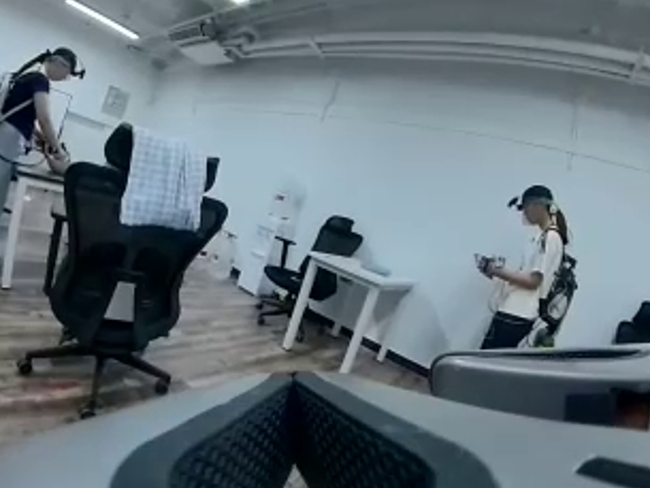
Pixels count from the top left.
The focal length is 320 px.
Prompt: Width of the plaid cloth greater than 40 cm?
Response: no

Prompt: What's the depth of the plaid cloth in this frame in centimetres? Digits only.
Response: 76.2

